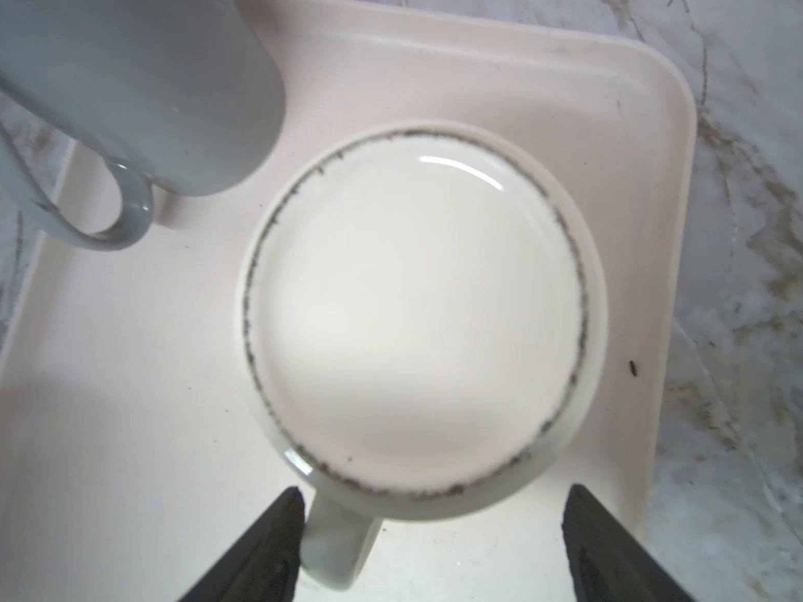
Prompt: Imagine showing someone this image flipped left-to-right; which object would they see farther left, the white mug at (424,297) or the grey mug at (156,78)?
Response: the white mug

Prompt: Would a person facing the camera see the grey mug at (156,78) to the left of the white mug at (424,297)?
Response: no

